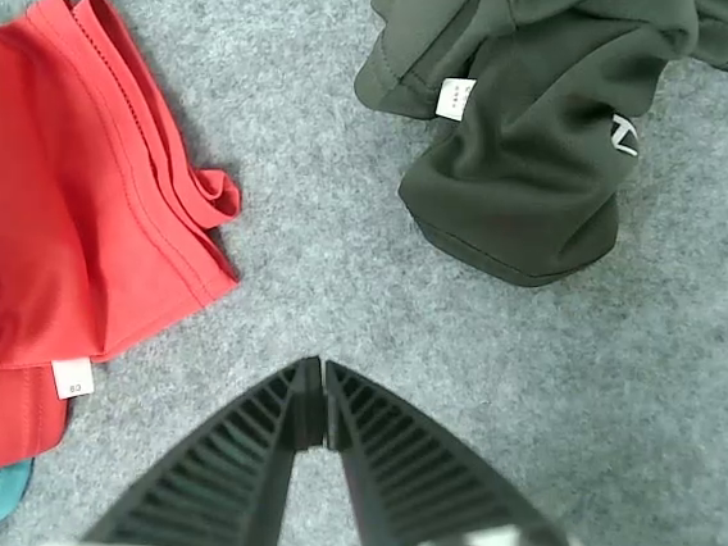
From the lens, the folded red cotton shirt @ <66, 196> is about 24.1 centimetres away.
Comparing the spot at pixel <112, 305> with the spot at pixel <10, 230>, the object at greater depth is the spot at pixel <112, 305>.
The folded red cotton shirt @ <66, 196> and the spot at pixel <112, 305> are 4.9 centimetres apart.
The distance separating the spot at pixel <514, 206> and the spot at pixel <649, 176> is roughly 6.7 centimetres.
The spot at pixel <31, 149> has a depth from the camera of 22.8 centimetres.
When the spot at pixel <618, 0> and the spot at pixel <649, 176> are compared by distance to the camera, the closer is the spot at pixel <618, 0>.
